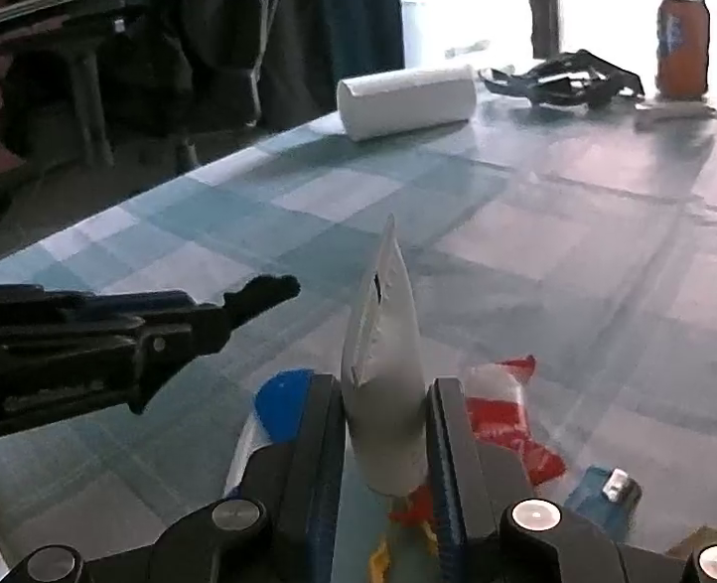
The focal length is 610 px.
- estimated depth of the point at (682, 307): 277 millimeters
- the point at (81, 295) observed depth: 222 millimeters
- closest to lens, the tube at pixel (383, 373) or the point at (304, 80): the tube at pixel (383, 373)
